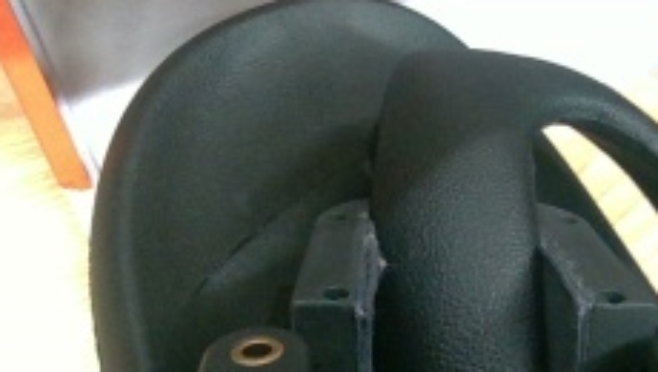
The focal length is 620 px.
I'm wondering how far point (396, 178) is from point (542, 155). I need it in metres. roughly 0.068 m
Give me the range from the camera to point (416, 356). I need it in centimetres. roughly 8.5 cm
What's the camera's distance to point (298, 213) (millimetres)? roughly 152 mm
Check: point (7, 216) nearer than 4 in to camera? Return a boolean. false
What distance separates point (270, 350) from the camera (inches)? roughly 2.9 in
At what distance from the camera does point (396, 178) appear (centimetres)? roughly 10.2 cm
